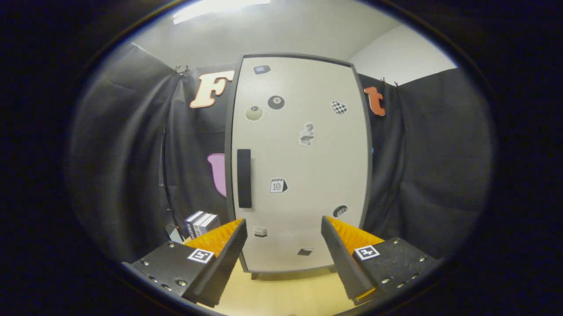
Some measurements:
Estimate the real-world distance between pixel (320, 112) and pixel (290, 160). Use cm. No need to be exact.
17 cm

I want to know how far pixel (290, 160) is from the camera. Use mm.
343 mm

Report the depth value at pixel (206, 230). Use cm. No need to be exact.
48 cm

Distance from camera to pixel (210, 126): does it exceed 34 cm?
yes

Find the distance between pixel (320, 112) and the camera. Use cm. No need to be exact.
35 cm

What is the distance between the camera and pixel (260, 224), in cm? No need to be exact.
34 cm

